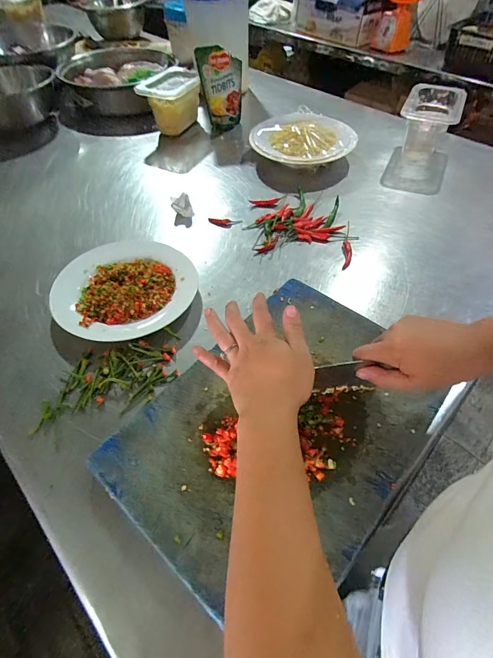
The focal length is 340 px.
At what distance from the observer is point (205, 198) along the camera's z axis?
26.32 inches

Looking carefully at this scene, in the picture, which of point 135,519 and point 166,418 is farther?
point 166,418

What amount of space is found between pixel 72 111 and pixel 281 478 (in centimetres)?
106.9

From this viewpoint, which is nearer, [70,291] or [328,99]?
[70,291]

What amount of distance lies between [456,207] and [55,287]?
2.302 feet

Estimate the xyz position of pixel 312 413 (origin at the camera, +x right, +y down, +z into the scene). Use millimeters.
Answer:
(70, 90, 366)

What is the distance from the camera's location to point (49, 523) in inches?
12.85

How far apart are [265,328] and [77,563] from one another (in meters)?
0.269

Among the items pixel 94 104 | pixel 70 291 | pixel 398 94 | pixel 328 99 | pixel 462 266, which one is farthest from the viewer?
pixel 398 94

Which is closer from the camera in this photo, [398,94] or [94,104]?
[94,104]

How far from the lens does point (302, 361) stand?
0.301 metres

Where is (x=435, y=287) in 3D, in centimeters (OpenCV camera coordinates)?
(28.4, -6.3, 51.8)

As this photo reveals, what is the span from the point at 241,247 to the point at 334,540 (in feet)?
1.428

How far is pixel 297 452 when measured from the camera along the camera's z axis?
25.5cm

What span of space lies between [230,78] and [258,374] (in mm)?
822

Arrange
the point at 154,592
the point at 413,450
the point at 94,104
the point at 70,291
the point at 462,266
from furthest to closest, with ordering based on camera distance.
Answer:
the point at 94,104 → the point at 462,266 → the point at 70,291 → the point at 413,450 → the point at 154,592

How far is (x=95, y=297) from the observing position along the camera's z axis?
46.6 cm

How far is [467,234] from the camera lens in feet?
1.975

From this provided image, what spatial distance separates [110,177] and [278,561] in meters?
0.757

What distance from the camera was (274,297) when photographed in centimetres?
47.9

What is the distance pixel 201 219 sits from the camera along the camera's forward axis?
0.634m

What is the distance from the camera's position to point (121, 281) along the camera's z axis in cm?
49.7

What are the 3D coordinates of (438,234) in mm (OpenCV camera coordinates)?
(335, -164, 599)
